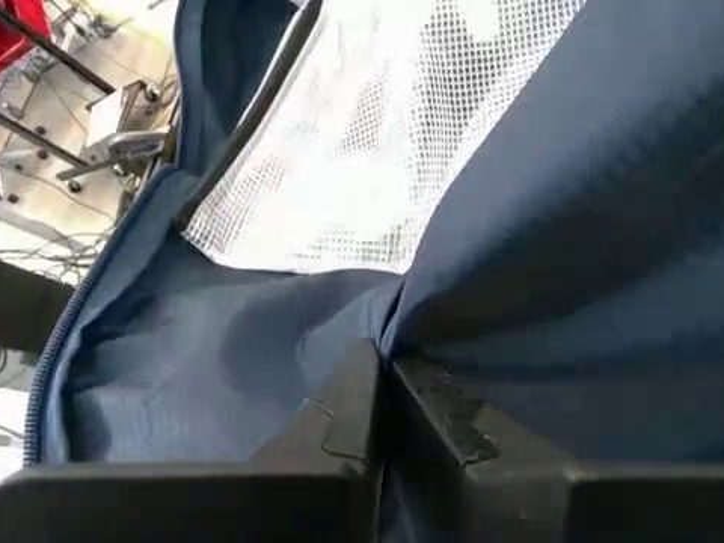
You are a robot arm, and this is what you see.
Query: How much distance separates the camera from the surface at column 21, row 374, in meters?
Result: The z-distance from the camera to the surface at column 21, row 374 is 2.02 m.
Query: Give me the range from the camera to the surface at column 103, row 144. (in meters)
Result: The range from the camera to the surface at column 103, row 144 is 2.82 m.
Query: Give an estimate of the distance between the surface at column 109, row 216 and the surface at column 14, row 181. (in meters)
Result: The real-world distance between the surface at column 109, row 216 and the surface at column 14, row 181 is approximately 1.73 m.
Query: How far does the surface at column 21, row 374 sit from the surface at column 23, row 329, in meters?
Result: Between the surface at column 23, row 329 and the surface at column 21, row 374, the distance is 0.23 m.
